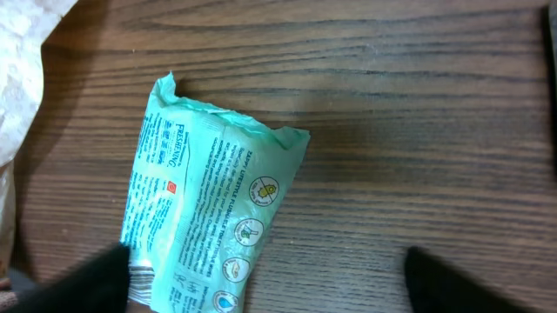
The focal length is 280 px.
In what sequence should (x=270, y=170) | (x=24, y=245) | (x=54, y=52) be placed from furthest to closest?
(x=24, y=245)
(x=54, y=52)
(x=270, y=170)

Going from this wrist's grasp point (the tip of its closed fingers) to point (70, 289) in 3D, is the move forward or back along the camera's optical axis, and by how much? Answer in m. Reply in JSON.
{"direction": "back", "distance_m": 0.031}

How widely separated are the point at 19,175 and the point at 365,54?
0.22 meters

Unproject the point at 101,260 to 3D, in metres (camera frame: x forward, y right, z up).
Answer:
(0.078, -0.049, -0.029)

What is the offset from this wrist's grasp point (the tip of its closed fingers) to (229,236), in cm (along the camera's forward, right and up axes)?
(2.6, -2.0, 0.0)

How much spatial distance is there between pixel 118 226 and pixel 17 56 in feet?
0.33

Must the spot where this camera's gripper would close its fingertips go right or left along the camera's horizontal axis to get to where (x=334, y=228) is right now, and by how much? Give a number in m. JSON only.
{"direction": "right", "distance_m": 0.030}

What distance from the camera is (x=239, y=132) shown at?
11.5cm

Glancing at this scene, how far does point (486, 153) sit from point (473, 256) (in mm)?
49

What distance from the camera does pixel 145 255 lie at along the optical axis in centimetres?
13.8

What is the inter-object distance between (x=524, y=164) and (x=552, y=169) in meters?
0.01

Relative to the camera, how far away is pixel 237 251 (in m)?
0.12

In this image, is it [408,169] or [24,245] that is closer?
[408,169]

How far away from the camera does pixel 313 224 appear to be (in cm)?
14.3

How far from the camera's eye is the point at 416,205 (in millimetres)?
132

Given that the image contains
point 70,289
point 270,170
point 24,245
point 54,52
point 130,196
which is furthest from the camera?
point 24,245

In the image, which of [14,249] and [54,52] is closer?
[54,52]

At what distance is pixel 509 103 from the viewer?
0.392 feet

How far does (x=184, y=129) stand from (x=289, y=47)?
63 mm

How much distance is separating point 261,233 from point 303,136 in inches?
1.80

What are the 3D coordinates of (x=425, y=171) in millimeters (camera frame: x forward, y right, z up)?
(130, 69, -8)

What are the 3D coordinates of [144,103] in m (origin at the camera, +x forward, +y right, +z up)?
(0.154, -0.072, 0.028)

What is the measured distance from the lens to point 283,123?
0.459 feet

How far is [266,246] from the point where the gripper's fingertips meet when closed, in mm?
57

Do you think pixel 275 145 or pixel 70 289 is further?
pixel 275 145

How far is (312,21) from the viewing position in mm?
131

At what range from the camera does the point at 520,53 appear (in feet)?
0.38
